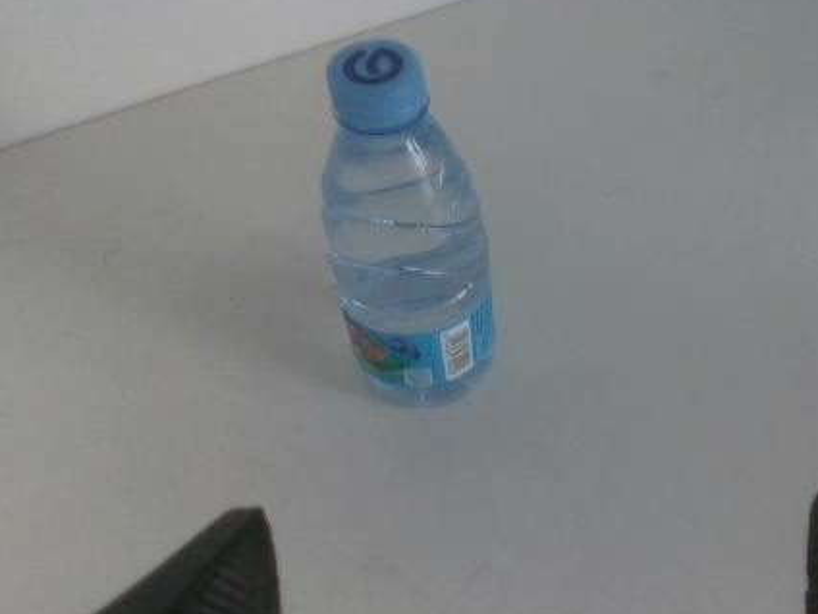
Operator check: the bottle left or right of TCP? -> left
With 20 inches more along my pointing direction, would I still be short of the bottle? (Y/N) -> N
